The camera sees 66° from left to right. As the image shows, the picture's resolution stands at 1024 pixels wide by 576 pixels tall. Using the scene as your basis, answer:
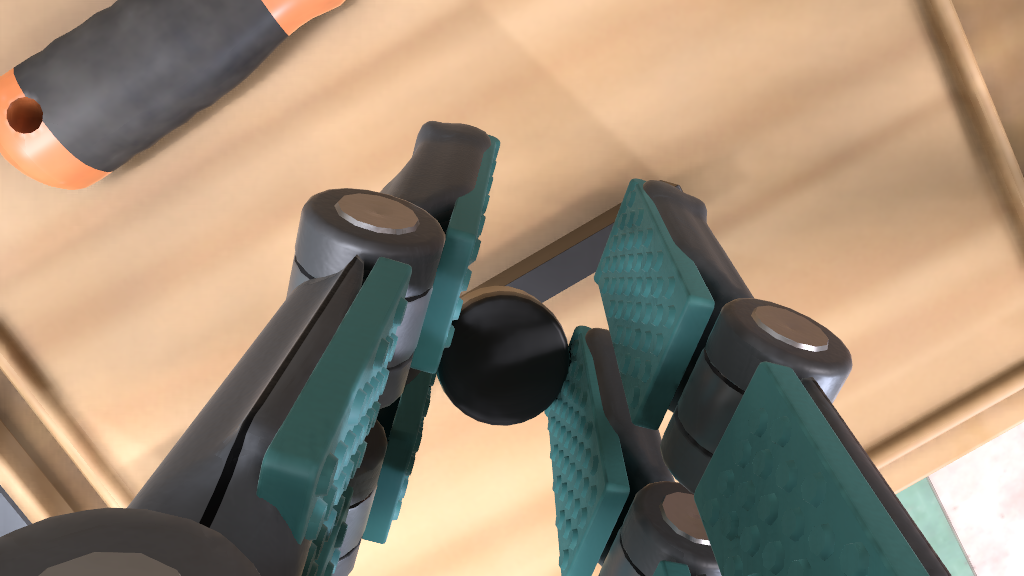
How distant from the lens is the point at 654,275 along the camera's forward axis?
110 mm

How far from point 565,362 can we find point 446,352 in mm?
22

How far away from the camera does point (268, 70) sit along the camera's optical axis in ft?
0.747

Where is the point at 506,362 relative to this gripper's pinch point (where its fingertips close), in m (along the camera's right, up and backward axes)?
(-0.003, -0.007, -0.014)

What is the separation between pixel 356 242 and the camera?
0.263ft

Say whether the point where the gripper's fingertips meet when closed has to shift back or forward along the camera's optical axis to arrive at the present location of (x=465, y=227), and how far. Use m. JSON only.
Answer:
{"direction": "back", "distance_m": 0.035}

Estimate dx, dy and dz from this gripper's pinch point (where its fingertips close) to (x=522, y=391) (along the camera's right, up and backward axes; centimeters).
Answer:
(0.0, -1.2, -1.5)

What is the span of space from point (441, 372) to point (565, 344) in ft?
0.076

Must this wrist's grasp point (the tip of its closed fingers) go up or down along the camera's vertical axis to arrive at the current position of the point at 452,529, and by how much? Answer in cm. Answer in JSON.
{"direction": "down", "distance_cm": 7.3}

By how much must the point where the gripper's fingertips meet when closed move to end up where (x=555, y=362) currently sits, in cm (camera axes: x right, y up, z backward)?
(0.6, -0.7, -1.5)

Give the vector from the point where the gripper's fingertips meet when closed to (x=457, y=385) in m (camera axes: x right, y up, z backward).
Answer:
(-0.012, -0.011, -0.014)

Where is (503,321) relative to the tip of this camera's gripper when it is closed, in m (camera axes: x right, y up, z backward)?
(-0.003, 0.001, -0.013)

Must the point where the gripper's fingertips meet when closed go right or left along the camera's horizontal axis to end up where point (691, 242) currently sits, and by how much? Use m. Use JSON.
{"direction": "right", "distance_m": 0.023}

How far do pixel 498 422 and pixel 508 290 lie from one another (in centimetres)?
2.4

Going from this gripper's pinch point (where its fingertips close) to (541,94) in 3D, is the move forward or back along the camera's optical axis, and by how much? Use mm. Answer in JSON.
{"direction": "forward", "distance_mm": 107}

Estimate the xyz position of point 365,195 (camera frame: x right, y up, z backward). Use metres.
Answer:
(-0.017, 0.010, -0.089)

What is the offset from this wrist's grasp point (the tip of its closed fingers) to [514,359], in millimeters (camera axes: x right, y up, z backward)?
(-1, -6, -14)

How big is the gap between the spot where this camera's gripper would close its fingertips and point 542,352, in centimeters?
1.6

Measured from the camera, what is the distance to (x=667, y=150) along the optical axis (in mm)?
242

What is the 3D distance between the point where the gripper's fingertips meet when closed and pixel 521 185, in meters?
0.118
